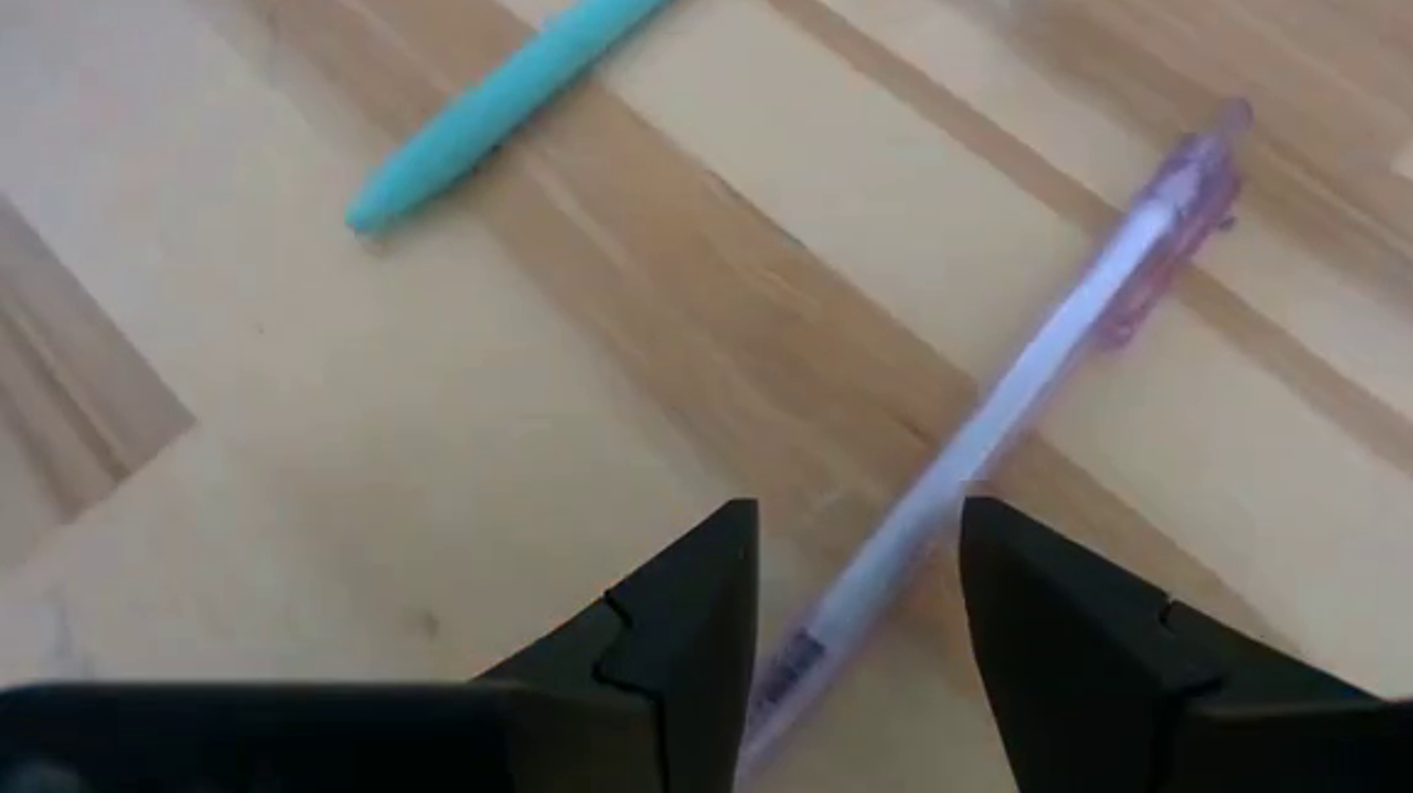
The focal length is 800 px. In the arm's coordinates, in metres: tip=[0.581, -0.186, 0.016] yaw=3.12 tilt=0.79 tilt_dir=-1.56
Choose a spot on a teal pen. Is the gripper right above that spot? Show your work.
Teal pen: pixel (530, 82)
Spot straight below the gripper: (866, 540)
Gap right in the image ~ -0.055 m
Gap up in the image ~ 0.076 m
Image right, in the arm's axes = (cos(yaw), sin(yaw)) = (cos(3.12), sin(3.12)) = (-1.000, 0.022)
Image up, in the arm's axes = (-sin(yaw), cos(yaw)) = (-0.022, -1.000)
Move = gap right * image right + gap up * image up = -0.055 * (-1.000, 0.022) + 0.076 * (-0.022, -1.000) = (0.053, -0.077) m
New position = tip + move = (0.581, -0.186) + (0.053, -0.077) = (0.634, -0.263) m
Length of the move = sqrt(0.053**2 + (-0.077)**2) = 0.093 m
Lined up (within 0.02 m)? 0.093 >= 0.02, so no
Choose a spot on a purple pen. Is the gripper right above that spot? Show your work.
Purple pen: pixel (1084, 318)
Spot straight below the gripper: (866, 540)
Gap right in the image ~ 0.034 m
Gap up in the image ~ 0.034 m
Image right, in the arm's axes = (cos(yaw), sin(yaw)) = (cos(3.12), sin(3.12)) = (-1.000, 0.022)
Image up, in the arm's axes = (-sin(yaw), cos(yaw)) = (-0.022, -1.000)
Move = gap right * image right + gap up * image up = 0.034 * (-1.000, 0.022) + 0.034 * (-0.022, -1.000) = (-0.035, -0.033) m
New position = tip + move = (0.581, -0.186) + (-0.035, -0.033) = (0.546, -0.219) m
Length of the move = sqrt((-0.035)**2 + (-0.033)**2) = 0.048 m
Lined up (within 0.02 m)? 0.048 >= 0.02, so no
